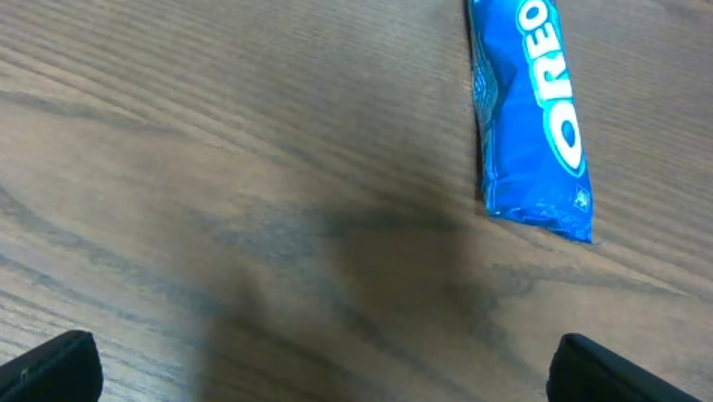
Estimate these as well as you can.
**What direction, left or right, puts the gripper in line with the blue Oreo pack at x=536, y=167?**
The answer is right.

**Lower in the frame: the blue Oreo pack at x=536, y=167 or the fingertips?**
In the frame, the fingertips appear lower than the blue Oreo pack at x=536, y=167.

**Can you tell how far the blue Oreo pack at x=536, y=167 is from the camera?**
It's roughly 20.3 centimeters from the lens.

